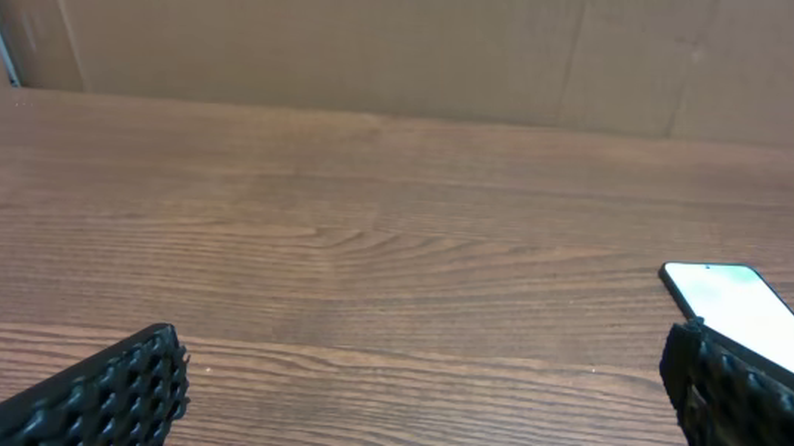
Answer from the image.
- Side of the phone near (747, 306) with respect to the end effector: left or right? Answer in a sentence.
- Relative to the end effector, the phone near (747, 306) falls on the right.
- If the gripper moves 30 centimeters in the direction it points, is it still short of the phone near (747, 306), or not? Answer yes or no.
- no
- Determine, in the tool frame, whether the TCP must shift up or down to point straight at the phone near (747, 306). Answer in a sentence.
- For pointing at the phone near (747, 306), the required vertical shift in gripper coordinates is down.
